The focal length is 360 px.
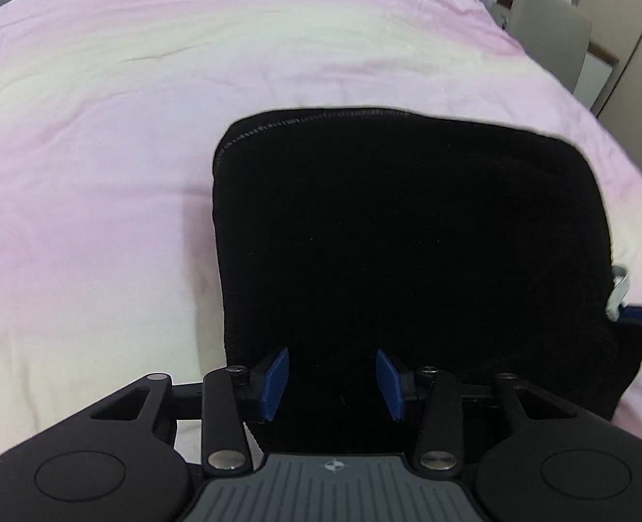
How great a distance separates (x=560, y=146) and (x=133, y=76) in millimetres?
445

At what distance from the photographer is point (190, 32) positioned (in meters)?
0.420

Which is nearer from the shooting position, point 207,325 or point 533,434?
point 533,434

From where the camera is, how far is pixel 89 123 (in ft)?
0.961

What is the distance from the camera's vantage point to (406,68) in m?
0.441

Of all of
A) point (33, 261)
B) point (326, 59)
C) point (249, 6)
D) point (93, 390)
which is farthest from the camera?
point (249, 6)

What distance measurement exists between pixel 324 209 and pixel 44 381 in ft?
0.630

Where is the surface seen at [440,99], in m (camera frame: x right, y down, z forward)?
(0.150, -0.207, 0.405)

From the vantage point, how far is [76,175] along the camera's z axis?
0.251m

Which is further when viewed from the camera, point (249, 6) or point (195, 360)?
point (249, 6)

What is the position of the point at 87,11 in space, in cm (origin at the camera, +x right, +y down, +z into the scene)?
(-41.7, -44.4, 41.5)

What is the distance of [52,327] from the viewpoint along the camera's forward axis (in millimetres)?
176

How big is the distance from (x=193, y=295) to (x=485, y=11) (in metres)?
1.112

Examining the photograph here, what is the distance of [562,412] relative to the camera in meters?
0.068

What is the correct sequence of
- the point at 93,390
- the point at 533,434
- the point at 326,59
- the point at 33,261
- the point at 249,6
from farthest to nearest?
the point at 249,6 > the point at 326,59 > the point at 33,261 > the point at 93,390 > the point at 533,434

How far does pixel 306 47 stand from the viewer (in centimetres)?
42.0

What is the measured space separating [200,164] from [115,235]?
0.091m

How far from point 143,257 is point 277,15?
0.471 meters

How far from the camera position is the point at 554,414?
0.231ft

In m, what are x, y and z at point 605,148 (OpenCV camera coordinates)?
(0.486, -0.199, 0.450)

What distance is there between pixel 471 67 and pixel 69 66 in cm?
63.3

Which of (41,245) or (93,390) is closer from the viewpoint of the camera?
(93,390)

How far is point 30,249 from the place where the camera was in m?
0.203
